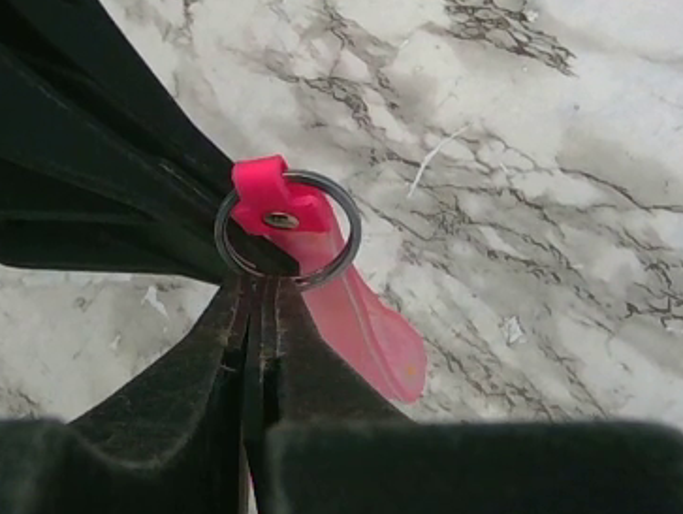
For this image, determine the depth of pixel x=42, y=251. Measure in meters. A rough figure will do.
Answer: Roughly 0.18 m.
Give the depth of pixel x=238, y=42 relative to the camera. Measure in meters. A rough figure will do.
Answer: Roughly 0.38 m.
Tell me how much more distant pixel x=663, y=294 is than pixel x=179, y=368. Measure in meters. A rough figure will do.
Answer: Roughly 0.18 m.
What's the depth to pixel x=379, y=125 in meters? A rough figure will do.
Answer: Roughly 0.34 m.
